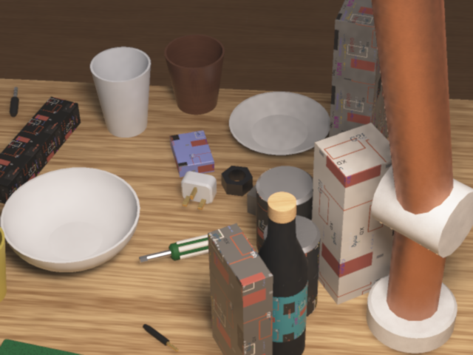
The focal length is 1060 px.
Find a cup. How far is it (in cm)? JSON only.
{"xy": [123, 95], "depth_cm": 149.9}
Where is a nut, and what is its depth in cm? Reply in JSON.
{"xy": [236, 175], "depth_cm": 148.1}
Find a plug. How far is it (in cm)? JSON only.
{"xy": [159, 336], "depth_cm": 126.8}
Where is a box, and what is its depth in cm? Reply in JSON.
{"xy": [349, 212], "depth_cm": 121.2}
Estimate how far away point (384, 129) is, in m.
1.497
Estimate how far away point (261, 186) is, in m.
1.313
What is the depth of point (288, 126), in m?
1.568
